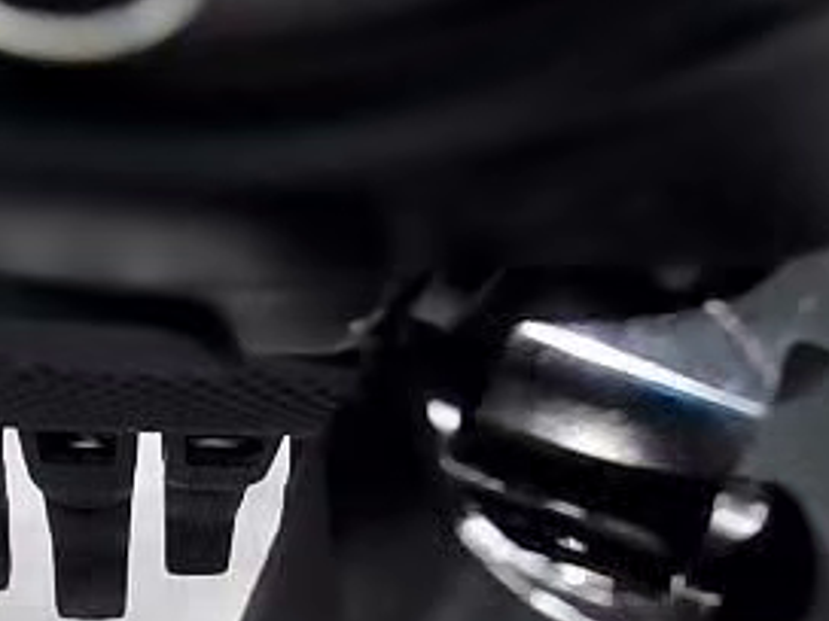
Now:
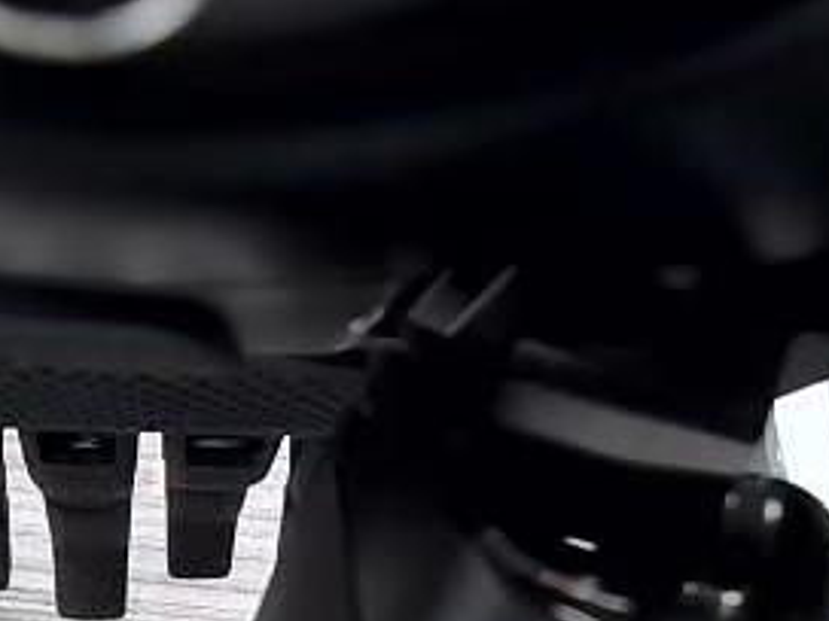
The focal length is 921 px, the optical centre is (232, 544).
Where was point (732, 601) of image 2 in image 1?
on the gripper
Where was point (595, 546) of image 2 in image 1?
on the gripper
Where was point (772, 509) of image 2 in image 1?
on the gripper
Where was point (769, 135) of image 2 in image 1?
on the gripper
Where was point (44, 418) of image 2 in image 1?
on the gripper
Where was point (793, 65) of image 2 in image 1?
on the gripper
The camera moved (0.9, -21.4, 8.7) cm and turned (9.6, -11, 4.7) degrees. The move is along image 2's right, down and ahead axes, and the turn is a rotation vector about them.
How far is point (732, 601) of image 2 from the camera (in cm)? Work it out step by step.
In image 1: it moves with the camera, so can't triangulate
Depth by eye ≈ 6.5 cm
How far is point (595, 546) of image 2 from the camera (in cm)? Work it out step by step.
In image 1: it moves with the camera, so can't triangulate
Depth by eye ≈ 6.7 cm
